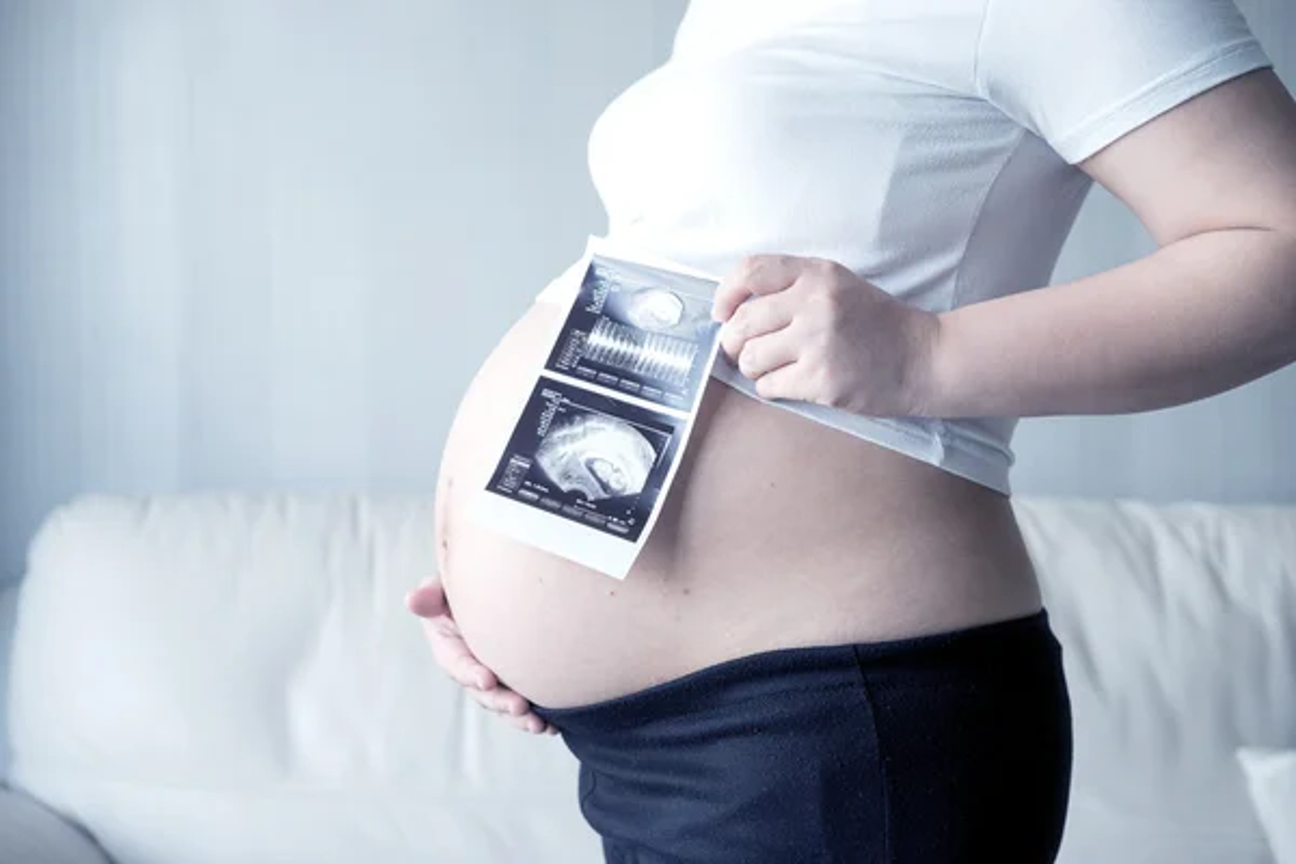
**Question:** Work out how long the ultrasound printout is.
**Answer:** 0.160 meters

**Question:** how wide would u say the ultrasound printout is
**Answer:** 0.083 meters

**Question:** Report the depth value at the ultrasound printout.
**Answer:** 1.033 meters

